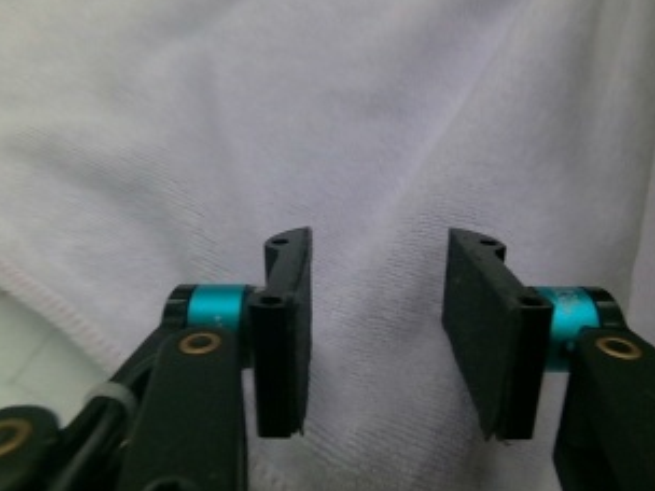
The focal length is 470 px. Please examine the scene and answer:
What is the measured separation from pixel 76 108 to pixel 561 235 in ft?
0.536

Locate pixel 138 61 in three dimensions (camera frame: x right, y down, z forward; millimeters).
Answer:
(-71, -70, 177)

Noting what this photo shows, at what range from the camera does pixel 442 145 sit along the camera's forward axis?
14.3 cm

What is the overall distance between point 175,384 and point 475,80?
15.0cm

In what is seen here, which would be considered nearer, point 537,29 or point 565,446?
point 565,446

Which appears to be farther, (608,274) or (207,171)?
(207,171)

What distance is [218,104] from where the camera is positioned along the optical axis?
0.547 ft

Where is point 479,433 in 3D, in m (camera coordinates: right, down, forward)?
(0.030, 0.038, 0.092)

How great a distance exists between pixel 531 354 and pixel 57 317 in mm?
112

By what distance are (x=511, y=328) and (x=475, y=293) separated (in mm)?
15

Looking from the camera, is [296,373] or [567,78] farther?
[567,78]

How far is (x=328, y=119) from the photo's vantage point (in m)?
0.162

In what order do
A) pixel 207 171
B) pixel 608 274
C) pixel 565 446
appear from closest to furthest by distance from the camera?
pixel 565 446 < pixel 608 274 < pixel 207 171

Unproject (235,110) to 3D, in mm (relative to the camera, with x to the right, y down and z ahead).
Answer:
(-32, -48, 165)

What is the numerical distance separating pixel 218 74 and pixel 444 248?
4.33 inches

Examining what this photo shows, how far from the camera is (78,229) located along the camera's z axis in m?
0.131

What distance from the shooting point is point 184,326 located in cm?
8.0

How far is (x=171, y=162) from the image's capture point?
14.4cm

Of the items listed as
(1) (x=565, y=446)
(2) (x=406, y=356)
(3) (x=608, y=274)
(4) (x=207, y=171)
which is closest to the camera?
(1) (x=565, y=446)

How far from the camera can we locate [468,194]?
0.130 m

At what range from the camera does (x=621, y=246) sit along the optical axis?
129mm

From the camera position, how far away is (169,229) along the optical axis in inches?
5.06
